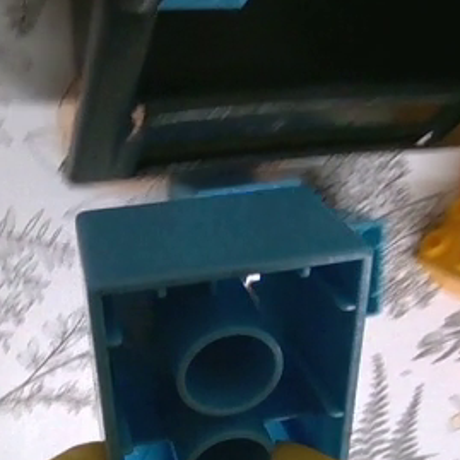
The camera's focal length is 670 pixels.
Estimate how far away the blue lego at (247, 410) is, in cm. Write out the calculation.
True size ≈ 3.1 cm
Edges: (105, 428), (353, 398)
Size in pixels = √((353 − 105)² + (428 − 398)²) = 250 px
Depth = focal length × true size / size in pixels = 670 × 3.1 / 250 = 8.3 cm
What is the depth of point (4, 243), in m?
0.189
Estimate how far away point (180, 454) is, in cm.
8.3
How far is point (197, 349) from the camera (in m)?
0.077
